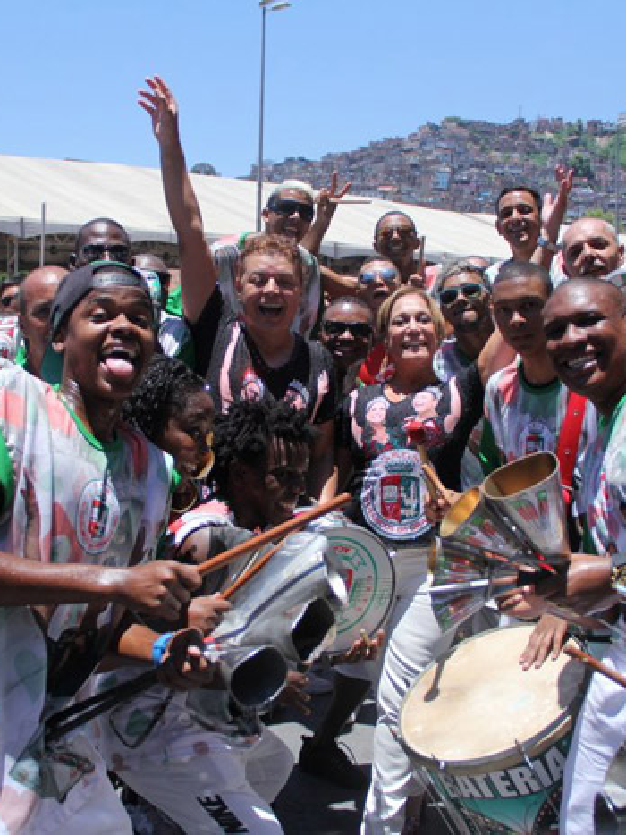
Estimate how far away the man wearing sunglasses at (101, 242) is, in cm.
587.9
